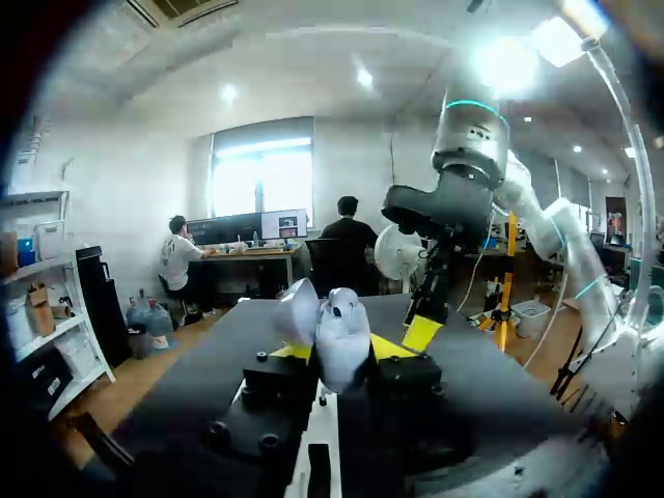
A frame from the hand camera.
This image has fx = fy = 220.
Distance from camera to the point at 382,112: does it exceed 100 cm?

Yes

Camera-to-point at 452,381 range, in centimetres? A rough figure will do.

28 cm

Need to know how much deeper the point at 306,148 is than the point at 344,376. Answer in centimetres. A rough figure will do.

262 cm

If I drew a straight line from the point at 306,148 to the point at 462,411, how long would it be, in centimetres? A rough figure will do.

307 cm

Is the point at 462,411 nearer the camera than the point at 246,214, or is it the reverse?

The point at 462,411

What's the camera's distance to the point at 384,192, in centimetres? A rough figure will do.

275 cm

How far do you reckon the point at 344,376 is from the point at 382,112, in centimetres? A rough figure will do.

319 cm

